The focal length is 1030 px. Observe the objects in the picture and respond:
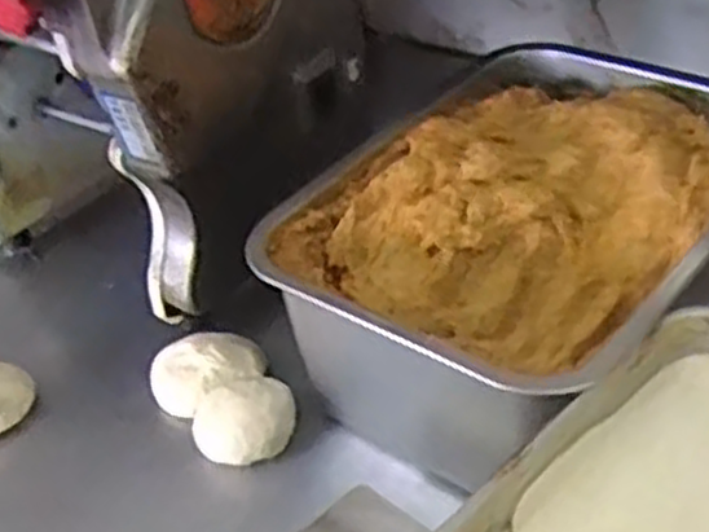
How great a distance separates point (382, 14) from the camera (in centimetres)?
125.0

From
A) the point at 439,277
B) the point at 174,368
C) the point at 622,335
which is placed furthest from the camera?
the point at 174,368

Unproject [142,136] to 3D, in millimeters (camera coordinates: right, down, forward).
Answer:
(-147, -90, 718)

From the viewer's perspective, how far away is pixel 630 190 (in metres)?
0.712

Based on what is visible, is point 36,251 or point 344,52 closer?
point 344,52

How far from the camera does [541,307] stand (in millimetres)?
690

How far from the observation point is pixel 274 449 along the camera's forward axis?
0.733 metres

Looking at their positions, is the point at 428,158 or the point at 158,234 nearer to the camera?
the point at 428,158

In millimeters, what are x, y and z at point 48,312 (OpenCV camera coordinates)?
(-283, 43, 961)

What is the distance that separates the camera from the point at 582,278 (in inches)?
27.37

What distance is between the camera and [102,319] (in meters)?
0.940

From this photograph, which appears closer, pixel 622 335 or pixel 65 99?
pixel 622 335

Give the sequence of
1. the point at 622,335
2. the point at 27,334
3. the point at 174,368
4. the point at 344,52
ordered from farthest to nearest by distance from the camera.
the point at 27,334 > the point at 344,52 > the point at 174,368 > the point at 622,335

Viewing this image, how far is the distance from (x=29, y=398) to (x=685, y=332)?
0.498 m

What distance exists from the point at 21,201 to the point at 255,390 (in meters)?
0.372

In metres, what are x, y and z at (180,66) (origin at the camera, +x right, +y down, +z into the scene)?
(-0.119, -0.137, 0.709)

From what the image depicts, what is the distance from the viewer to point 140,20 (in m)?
0.677

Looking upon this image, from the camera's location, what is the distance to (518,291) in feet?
2.269

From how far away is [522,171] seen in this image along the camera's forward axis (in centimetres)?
72.0

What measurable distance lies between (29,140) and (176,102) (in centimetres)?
31.4

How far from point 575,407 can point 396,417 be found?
197 millimetres

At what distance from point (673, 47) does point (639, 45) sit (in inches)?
1.47

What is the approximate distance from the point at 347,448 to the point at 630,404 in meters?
0.253
